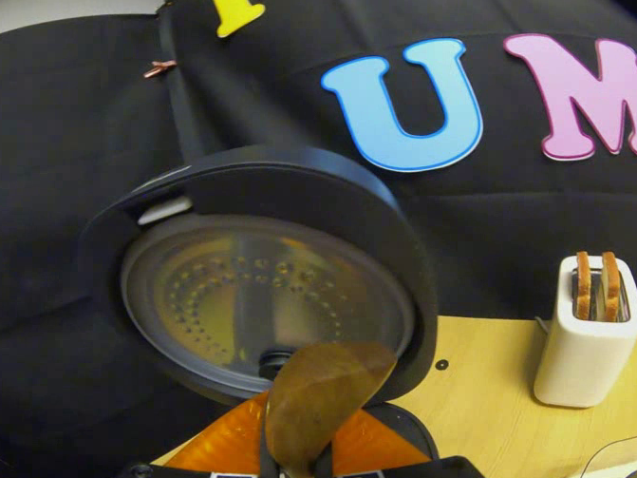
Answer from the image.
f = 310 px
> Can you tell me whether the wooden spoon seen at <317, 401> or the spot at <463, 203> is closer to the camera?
the wooden spoon seen at <317, 401>
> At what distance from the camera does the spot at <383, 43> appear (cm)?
51cm
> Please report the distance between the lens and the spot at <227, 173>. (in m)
0.11m
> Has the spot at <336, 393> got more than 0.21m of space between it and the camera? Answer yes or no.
no
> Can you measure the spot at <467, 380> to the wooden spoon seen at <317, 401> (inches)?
17in
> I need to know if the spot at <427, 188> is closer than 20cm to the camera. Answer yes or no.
no
